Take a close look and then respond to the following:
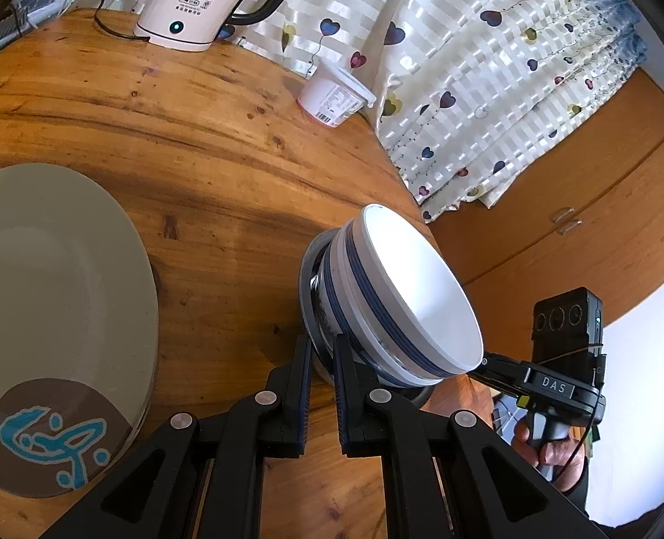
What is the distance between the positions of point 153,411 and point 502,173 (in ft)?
3.72

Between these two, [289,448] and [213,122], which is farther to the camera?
[213,122]

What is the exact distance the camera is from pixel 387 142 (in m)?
0.77

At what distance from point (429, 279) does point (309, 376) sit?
12.8cm

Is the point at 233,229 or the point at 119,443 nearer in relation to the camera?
the point at 119,443

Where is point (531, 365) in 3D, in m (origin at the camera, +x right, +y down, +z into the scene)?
(0.138, 0.065, 0.144)

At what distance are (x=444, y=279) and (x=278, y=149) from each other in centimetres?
22.0

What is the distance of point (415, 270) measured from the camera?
19.0 cm

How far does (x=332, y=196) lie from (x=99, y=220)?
0.25m

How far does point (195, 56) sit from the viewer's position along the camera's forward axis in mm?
275

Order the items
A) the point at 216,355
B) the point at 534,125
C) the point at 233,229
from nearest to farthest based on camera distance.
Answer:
the point at 216,355 < the point at 233,229 < the point at 534,125

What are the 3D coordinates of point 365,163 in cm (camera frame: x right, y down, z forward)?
(5.9, -18.2, 44.3)

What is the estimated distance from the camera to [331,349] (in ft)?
0.41

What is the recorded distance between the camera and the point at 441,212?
1.02 m

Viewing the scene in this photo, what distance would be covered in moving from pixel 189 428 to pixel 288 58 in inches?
27.13

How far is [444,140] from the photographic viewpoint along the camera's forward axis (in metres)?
0.85

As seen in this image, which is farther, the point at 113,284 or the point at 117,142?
the point at 117,142

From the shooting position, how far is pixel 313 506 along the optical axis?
121 millimetres

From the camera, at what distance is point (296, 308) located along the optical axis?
194mm

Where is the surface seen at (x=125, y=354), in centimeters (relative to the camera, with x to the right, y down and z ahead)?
(-8.0, 3.3, 8.1)

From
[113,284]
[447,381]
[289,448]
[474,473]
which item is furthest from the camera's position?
[447,381]

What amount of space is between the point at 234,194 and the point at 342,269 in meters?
0.13

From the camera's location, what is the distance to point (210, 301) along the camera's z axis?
15.1cm
